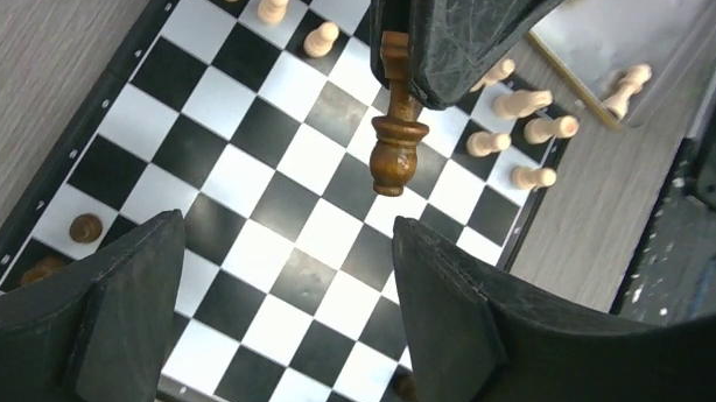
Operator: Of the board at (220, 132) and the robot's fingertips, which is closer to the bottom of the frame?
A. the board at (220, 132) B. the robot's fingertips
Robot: B
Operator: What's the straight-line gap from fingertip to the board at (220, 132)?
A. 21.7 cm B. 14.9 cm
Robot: B
